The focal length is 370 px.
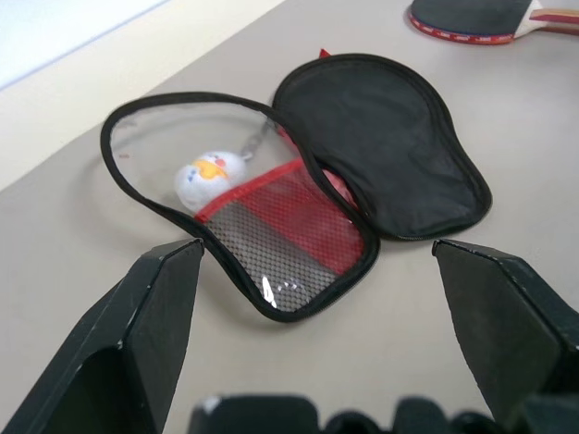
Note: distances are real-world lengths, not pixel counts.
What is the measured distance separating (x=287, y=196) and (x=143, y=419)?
0.243 meters

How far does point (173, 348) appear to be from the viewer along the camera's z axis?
7.6 centimetres

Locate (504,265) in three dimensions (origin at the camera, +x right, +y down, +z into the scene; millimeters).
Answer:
(44, 10, 74)

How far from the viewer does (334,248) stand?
0.905 feet

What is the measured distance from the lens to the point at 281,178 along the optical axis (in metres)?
0.313

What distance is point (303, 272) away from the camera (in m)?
0.264

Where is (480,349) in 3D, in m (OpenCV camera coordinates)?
(0.042, 0.029, 0.079)

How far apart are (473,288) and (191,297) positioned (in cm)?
6.8

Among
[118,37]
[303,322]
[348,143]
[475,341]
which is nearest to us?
[475,341]

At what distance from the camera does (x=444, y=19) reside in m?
0.469

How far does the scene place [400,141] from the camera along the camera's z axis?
0.340 meters

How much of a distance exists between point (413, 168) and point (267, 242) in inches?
5.76

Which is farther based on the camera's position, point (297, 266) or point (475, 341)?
point (297, 266)

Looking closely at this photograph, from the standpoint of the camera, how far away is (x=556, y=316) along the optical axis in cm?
6.2

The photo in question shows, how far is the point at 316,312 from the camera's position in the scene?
24.6 centimetres

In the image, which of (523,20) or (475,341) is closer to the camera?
(475,341)
